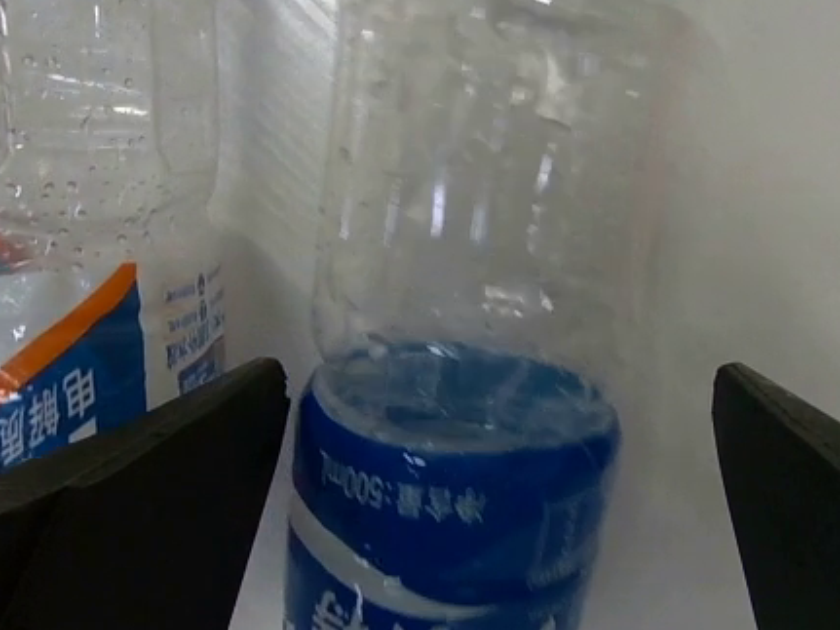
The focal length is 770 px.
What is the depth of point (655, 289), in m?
0.19
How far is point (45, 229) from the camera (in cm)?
11.8
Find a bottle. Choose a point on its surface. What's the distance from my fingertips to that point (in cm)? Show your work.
Where the fingertips would meet: at (495, 379), depth: about 14.9 cm
Bottle: at (505, 32), depth: about 17.5 cm
Ahead = object depth - fingertip depth = 17.5 - 14.9 = 2.6 cm
Right of the fingertips: about 0.1 cm
Down from the fingertips: about -7.6 cm
Straight-line distance = sqrt(ahead^2 + right^2 + down^2) = sqrt(2.6^2 + 0.1^2 + (-7.6)^2) = 8.0 cm
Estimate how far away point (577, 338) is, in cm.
19.0
